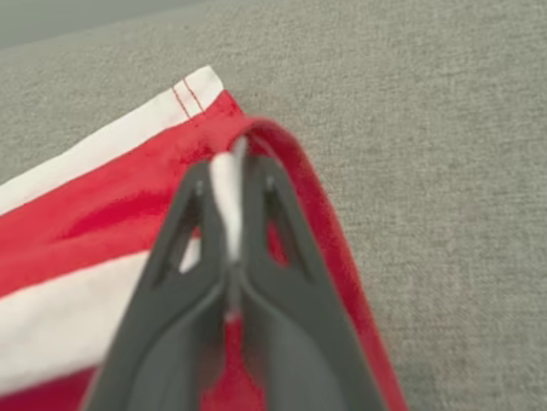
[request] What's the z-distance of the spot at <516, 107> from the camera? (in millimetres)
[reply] 213 mm.
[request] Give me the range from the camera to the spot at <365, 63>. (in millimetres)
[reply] 250 mm.
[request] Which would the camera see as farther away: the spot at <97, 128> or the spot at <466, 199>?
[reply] The spot at <97, 128>.
